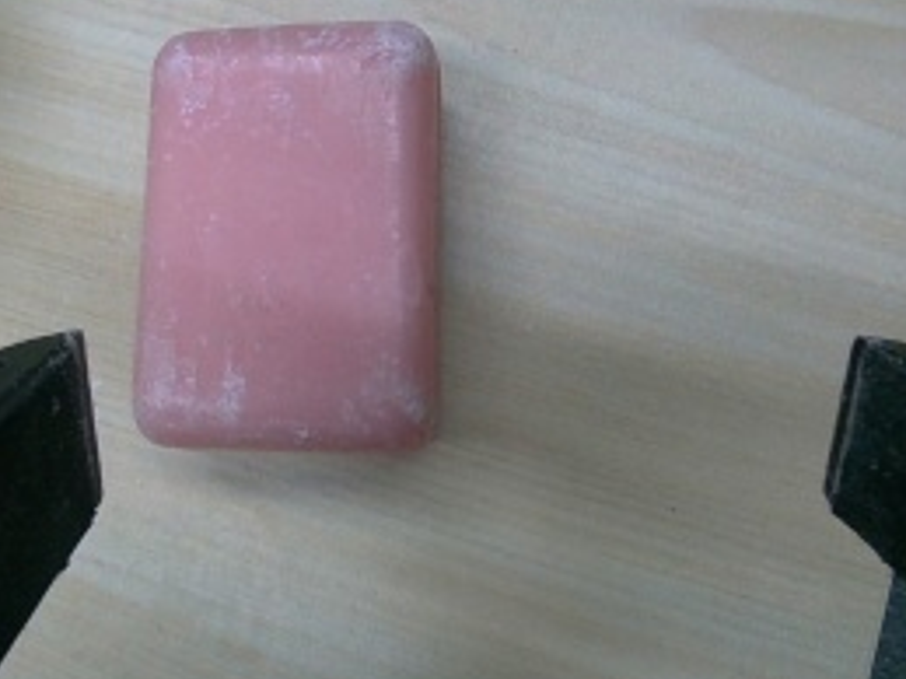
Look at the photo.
real length of the pink soap bar: 2.9 inches
gripper opening for the pink soap bar: 2.0 inches
camera range to the pink soap bar: 5.1 inches
